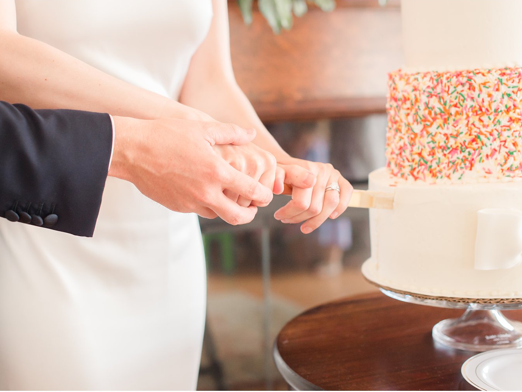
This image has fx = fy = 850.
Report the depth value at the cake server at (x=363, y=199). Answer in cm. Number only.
84.8
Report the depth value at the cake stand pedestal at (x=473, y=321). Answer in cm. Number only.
90.9
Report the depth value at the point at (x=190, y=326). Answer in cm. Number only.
92.7
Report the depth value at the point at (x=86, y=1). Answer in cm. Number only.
83.6
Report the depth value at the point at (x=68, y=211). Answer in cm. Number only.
66.8
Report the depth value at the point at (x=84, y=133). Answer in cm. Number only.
66.1
